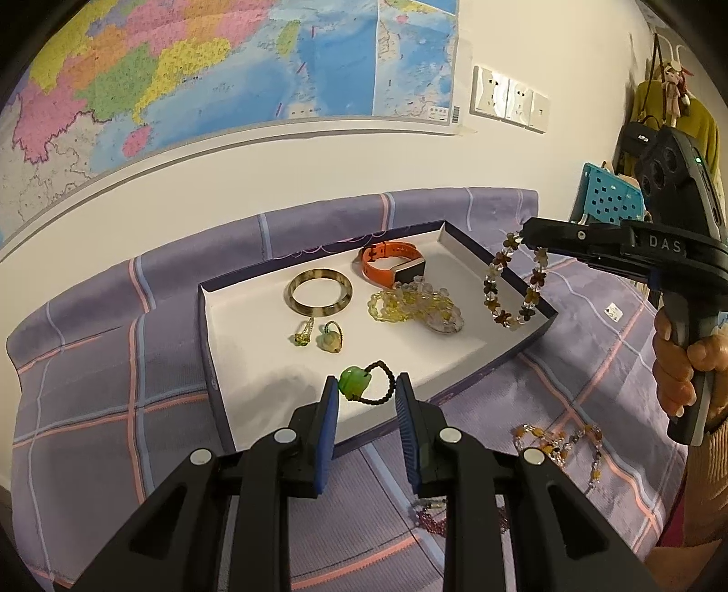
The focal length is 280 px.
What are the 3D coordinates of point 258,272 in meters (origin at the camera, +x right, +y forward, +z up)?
(-0.106, 0.259, 0.042)

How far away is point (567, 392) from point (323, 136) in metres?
0.379

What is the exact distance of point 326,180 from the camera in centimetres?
32.4

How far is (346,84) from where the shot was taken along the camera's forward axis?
0.800 feet

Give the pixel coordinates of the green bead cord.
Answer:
[364, 382]

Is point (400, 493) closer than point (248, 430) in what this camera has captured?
Yes

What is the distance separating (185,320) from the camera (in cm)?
23.5

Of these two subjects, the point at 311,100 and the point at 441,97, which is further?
the point at 441,97

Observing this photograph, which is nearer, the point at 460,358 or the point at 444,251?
the point at 460,358

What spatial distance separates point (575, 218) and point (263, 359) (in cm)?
99.6

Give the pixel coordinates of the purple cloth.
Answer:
[91, 364]

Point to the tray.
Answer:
[523, 345]

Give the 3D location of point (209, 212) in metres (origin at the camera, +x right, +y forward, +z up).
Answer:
(-0.183, 0.276, 0.119)

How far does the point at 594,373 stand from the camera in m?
0.213

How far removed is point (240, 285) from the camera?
0.255 m

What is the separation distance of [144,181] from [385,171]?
312 millimetres

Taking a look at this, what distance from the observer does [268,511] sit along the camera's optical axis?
0.050 m

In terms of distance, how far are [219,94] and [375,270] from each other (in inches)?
10.13

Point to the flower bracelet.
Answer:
(511, 283)

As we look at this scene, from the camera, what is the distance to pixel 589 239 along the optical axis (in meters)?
0.119

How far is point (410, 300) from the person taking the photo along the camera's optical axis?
258 millimetres
